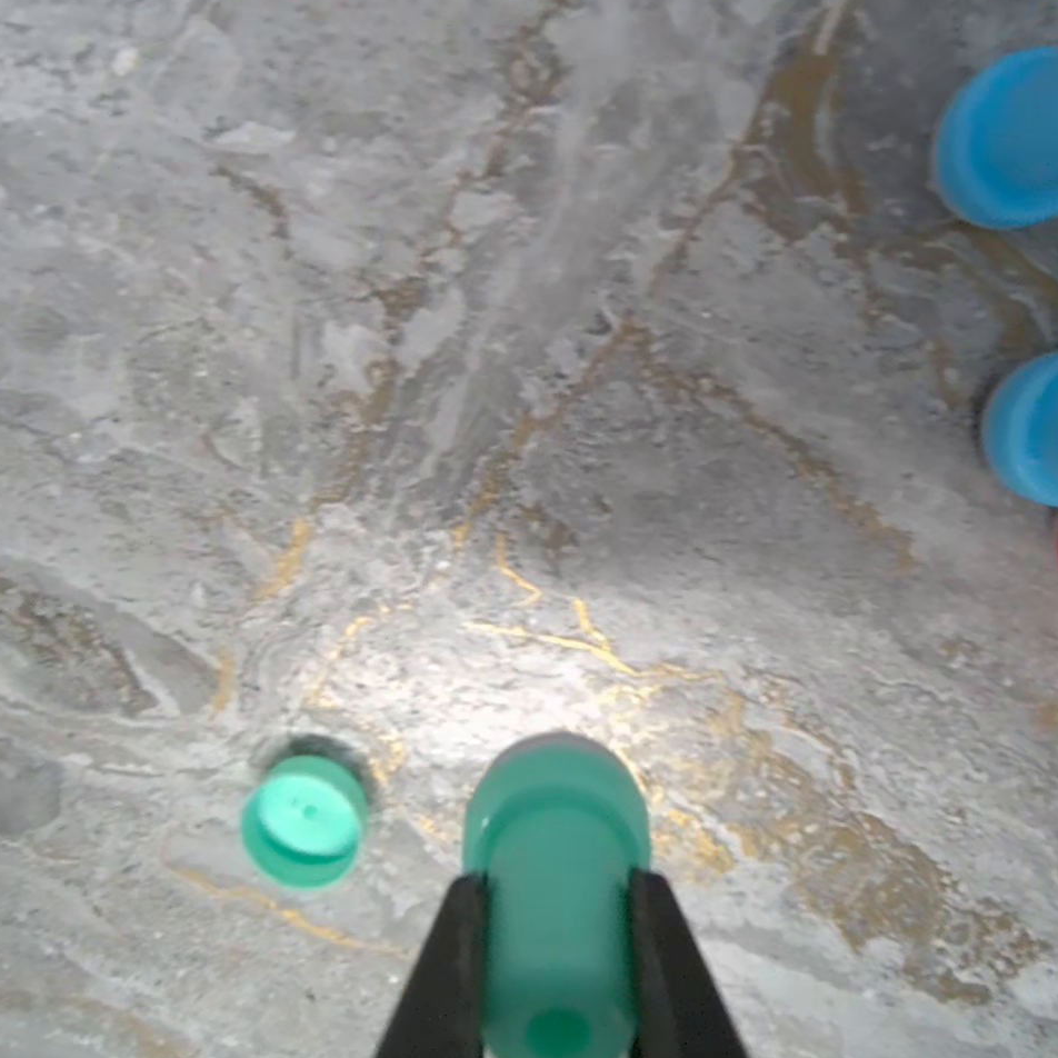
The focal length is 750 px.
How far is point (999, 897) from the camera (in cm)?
16.8
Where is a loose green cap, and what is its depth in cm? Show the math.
Position in the image: (300, 822)
Edge pixels: (281, 884), (327, 758)
Span in the image = sqrt((327 - 281)**2 + (884 - 758)**2) = 134 px
True span ~ 2.9 cm
Depth = focal length * true span / span in the image = 750 * 2.9 / 134 = 16.2 cm
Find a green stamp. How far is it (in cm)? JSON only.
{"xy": [556, 950], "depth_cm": 7.9}
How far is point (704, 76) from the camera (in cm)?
13.6
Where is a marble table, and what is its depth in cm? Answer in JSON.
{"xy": [572, 306], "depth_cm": 14.5}
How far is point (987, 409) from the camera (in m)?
0.142
